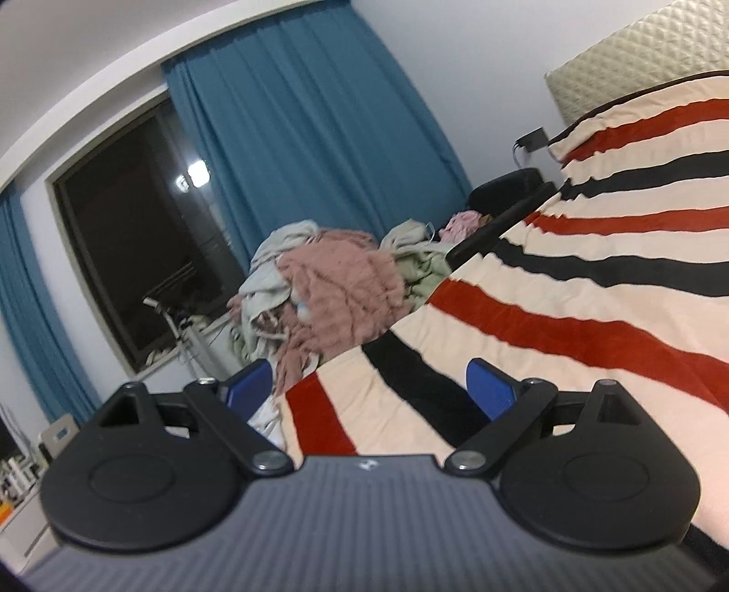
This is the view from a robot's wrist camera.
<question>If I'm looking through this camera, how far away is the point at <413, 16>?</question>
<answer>4.9 feet.</answer>
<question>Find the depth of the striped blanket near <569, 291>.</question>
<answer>1.7 feet.</answer>
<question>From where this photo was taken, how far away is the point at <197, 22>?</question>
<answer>4.7 feet.</answer>
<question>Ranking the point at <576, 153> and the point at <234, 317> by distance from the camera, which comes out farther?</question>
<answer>The point at <234, 317>.</answer>
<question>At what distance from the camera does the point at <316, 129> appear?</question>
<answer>5.9 feet.</answer>
